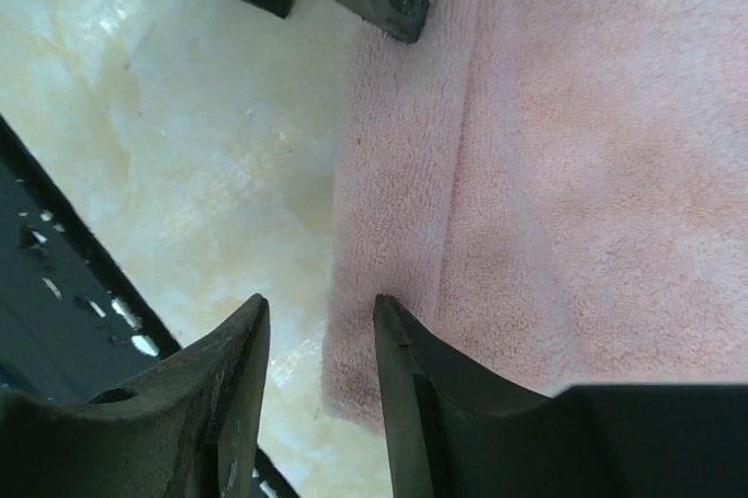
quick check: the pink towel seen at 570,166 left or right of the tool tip right
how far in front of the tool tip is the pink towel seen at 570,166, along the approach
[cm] 4.3 cm
